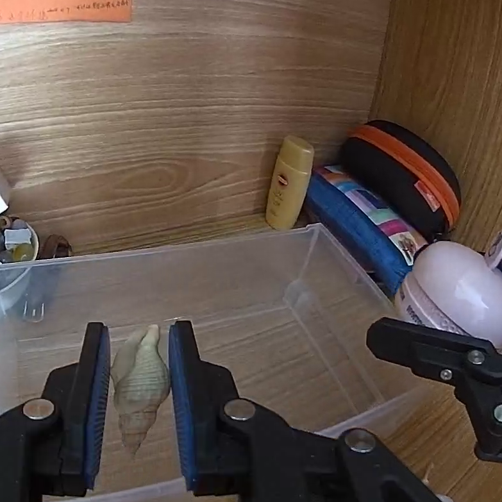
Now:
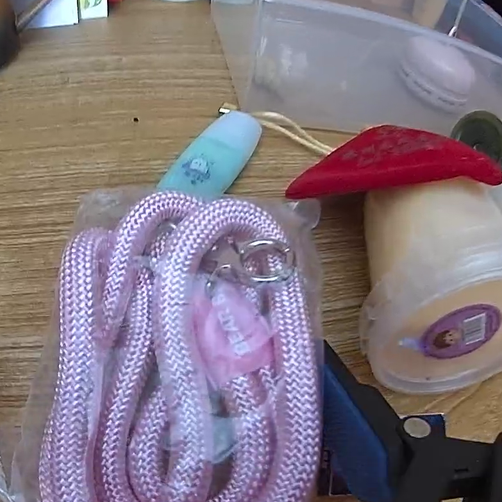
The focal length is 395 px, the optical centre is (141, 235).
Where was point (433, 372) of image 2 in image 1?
out of view
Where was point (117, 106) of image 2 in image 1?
out of view
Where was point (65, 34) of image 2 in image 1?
out of view
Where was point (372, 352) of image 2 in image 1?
out of view
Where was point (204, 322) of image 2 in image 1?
out of view
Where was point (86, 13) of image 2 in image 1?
out of view
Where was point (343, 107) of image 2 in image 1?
out of view
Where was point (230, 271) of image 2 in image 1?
out of view
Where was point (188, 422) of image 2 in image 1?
out of view
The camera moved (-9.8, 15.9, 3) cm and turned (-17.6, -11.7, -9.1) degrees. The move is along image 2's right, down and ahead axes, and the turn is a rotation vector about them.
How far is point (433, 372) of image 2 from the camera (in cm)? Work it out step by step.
In image 1: out of view, so can't triangulate
Depth ≈ 9.6 cm
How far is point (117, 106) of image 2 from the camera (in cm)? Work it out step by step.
In image 1: out of view, so can't triangulate
Depth ≈ 20.1 cm
